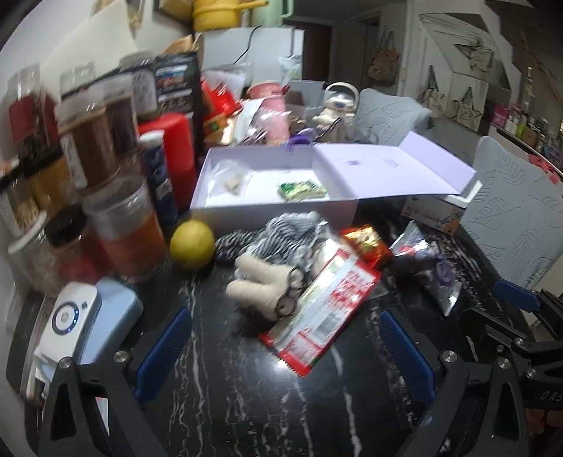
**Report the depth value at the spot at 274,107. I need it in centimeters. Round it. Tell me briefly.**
Somewhere near 50 centimeters.

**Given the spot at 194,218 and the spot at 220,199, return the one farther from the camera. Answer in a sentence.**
I think the spot at 220,199.

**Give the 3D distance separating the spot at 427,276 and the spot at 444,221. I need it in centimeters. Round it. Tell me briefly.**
Looks like 17 centimeters.

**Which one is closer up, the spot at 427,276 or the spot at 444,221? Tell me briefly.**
Looks like the spot at 427,276.

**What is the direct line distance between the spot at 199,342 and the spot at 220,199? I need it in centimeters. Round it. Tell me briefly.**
approx 25 centimeters

